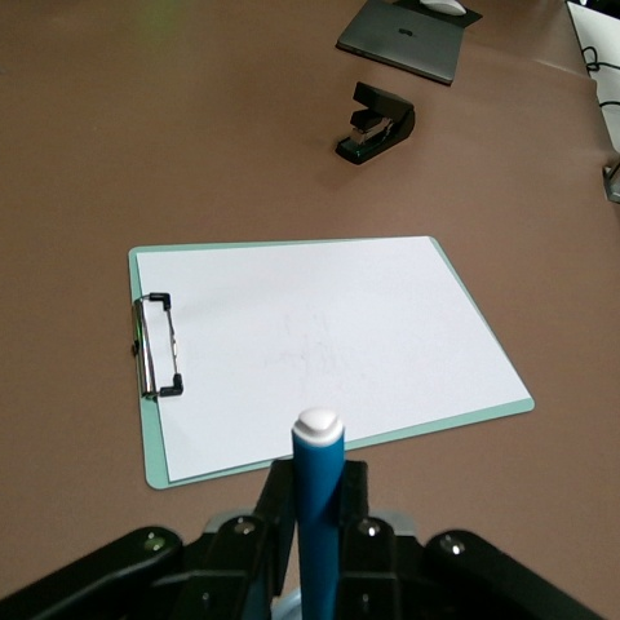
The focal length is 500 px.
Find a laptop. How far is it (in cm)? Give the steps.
Pixel: (407, 39)
Opposite edges: (352, 21), (457, 56)
Size in pixels = √((457 - 352)² + (56 - 21)²) = 111 px
Real size ≈ 20.9 cm
Depth = focal length · real size / size in pixels = 500 · 20.9 / 111 = 94.1 cm
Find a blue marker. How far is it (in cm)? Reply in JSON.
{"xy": [318, 432], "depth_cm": 14.3}
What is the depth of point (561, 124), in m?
0.87
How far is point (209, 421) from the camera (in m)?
0.34
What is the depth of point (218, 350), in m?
0.39
